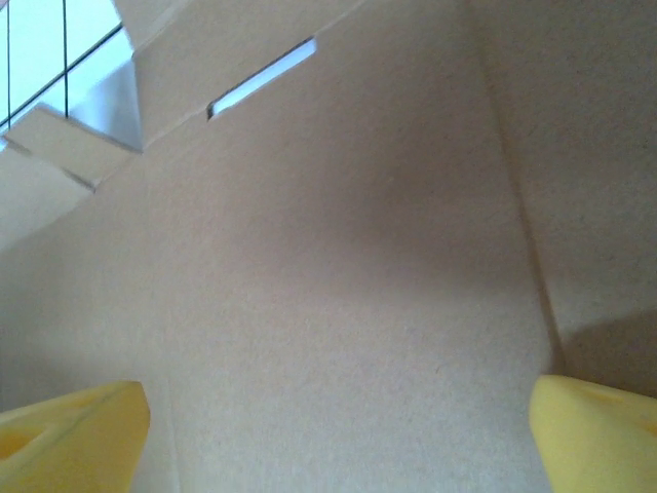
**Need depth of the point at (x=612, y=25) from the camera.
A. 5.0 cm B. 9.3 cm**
B

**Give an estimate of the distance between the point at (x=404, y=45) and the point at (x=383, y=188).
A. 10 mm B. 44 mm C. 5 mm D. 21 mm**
B

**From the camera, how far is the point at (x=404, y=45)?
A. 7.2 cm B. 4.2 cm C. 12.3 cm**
C

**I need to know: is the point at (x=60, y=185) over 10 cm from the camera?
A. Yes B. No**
A

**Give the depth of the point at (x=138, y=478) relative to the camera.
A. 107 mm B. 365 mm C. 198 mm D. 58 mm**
C

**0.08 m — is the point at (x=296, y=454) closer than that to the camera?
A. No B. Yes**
A

